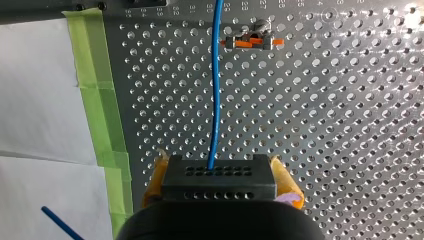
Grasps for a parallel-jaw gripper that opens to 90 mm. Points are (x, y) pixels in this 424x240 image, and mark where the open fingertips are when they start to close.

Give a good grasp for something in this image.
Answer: [[254, 59], [257, 17]]

